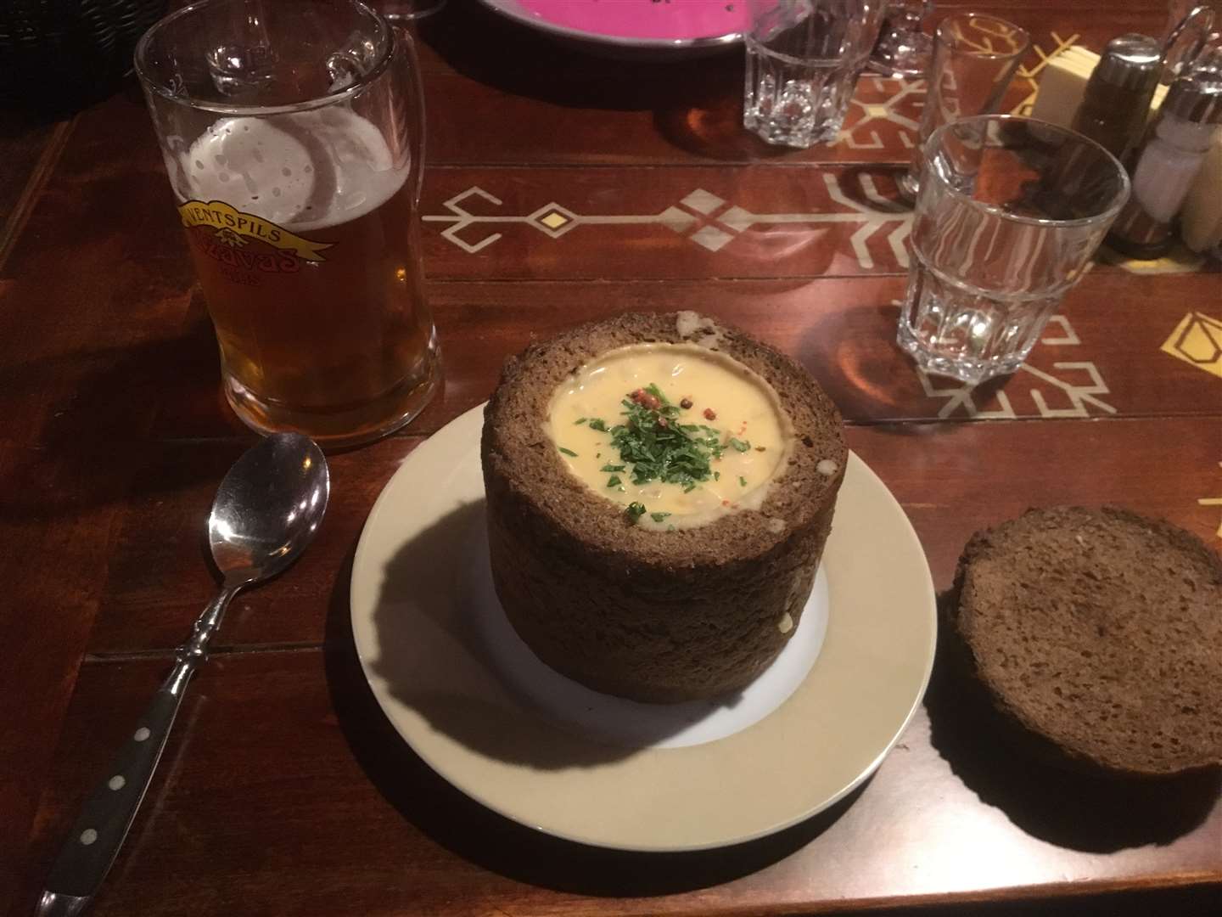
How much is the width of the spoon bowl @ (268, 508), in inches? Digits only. 1.5
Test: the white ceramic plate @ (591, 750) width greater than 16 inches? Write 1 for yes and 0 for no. 0
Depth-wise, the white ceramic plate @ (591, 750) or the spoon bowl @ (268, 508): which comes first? white ceramic plate
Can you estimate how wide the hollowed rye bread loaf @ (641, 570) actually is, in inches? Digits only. 4.7
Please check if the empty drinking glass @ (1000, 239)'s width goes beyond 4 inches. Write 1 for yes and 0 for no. 0
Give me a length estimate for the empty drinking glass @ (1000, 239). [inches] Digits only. 4.5
